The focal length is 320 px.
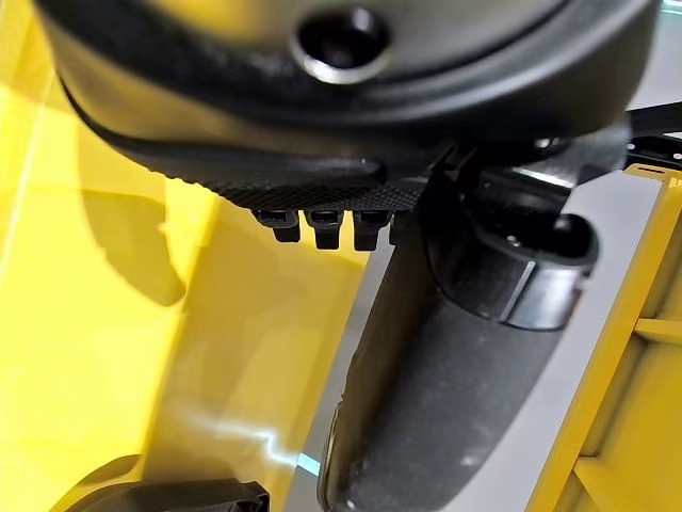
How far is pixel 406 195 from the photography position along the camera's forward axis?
0.070 meters

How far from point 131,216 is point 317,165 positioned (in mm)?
147

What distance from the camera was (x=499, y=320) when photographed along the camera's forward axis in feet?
0.173

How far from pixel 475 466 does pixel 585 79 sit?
0.221 ft

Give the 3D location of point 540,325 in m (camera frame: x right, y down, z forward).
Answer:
(0.030, 0.009, 0.053)

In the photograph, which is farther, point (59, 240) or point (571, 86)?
point (59, 240)

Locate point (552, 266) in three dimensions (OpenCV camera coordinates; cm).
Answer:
(3.0, 0.0, 4.9)

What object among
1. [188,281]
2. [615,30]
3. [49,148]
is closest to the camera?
[615,30]

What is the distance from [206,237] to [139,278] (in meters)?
0.045

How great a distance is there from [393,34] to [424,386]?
55mm

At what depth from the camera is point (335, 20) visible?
0.126ft

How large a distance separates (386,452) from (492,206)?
5.4 cm

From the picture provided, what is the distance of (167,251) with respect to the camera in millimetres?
184

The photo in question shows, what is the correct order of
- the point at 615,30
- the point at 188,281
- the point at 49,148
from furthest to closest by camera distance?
the point at 188,281 > the point at 49,148 > the point at 615,30

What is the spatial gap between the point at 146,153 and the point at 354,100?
3.8 centimetres

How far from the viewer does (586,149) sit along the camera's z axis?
5.0 centimetres

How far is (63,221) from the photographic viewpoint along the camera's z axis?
0.136 meters

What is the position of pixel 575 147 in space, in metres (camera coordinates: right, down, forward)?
(0.034, -0.019, 0.050)

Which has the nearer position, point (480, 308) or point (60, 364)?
point (480, 308)

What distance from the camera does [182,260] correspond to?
19.4cm

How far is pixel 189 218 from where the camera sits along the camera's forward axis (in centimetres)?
18.7

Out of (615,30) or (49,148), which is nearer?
(615,30)

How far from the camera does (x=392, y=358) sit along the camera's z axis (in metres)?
0.063
